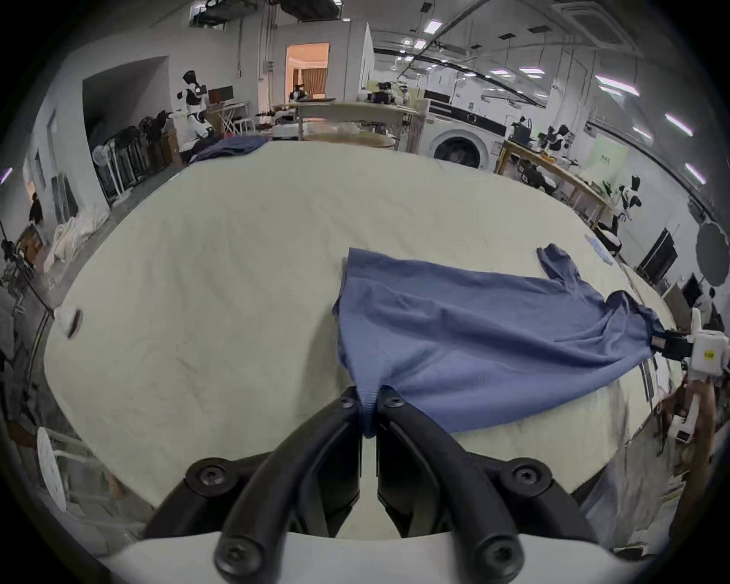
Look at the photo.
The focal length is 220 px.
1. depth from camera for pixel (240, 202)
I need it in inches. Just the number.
15.5
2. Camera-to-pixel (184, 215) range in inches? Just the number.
13.9
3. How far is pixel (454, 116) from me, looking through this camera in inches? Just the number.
39.7
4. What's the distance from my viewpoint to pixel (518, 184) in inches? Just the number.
33.1
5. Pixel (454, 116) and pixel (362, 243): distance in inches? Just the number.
53.9
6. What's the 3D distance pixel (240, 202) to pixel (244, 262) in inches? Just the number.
8.0
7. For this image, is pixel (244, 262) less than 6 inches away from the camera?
nope
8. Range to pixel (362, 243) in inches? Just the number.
13.7
